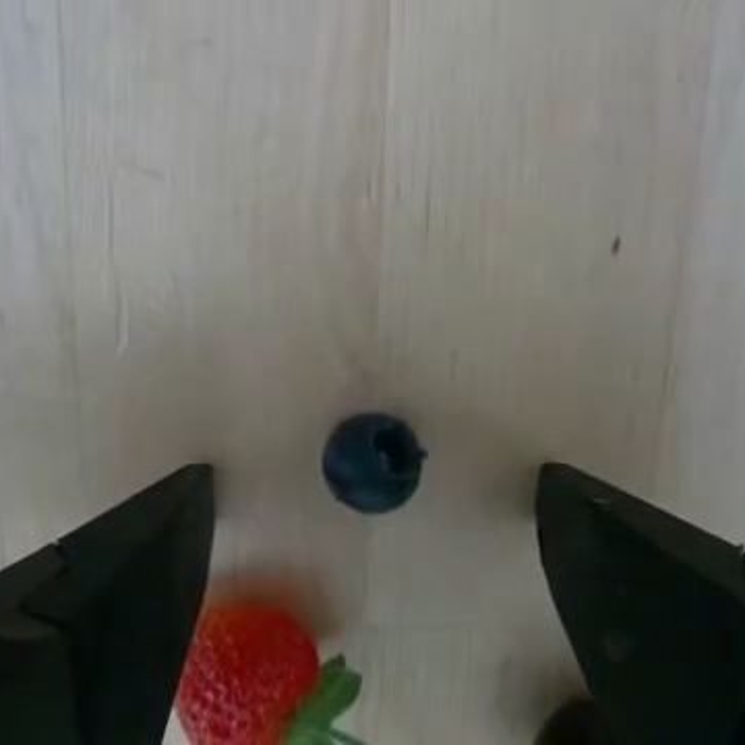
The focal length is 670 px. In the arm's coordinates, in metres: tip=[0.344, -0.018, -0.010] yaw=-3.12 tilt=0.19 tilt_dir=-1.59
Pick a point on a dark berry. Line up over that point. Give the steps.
Dark berry: pixel (373, 460)
Where the gripper would land: (380, 496)
Error right in the picture ≈ -0.002 m
Error up in the picture ≈ 0.008 m
Picture right, in the arm's axes = (cos(yaw), sin(yaw)) = (cos(-3.12), sin(-3.12)) = (-1.000, -0.022)
Picture up, in the arm's axes = (-sin(yaw), cos(yaw)) = (0.022, -1.000)
Move = error right · picture right + error up · picture up = -0.002 · (-1.000, -0.022) + 0.008 · (0.022, -1.000) = (0.002, -0.008) m
Target = tip + move = (0.344, -0.018) + (0.002, -0.008) = (0.346, -0.026) m
Distance to move = √(0.002² + (-0.008)²) = 0.008 m
Already lined up (within 0.02 m)? 0.008 < 0.02, so yes
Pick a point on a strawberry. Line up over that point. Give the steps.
Strawberry: pixel (247, 677)
Where the gripper would land: (380, 496)
Error right in the picture ≈ -0.021 m
Error up in the picture ≈ -0.025 m
Picture right, in the arm's axes = (cos(yaw), sin(yaw)) = (cos(-3.12), sin(-3.12)) = (-1.000, -0.022)
Picture up, in the arm's axes = (-sin(yaw), cos(yaw)) = (0.022, -1.000)
Move = error right · picture right + error up · picture up = -0.021 · (-1.000, -0.022) + (-0.025) · (0.022, -1.000) = (0.020, 0.025) m
Target = tip + move = (0.344, -0.018) + (0.020, 0.025) = (0.364, 0.007) m
Distance to move = √(0.020² + 0.025²) = 0.032 m
Already lined up (within 0.02 m)? 0.032 ≥ 0.02, so no
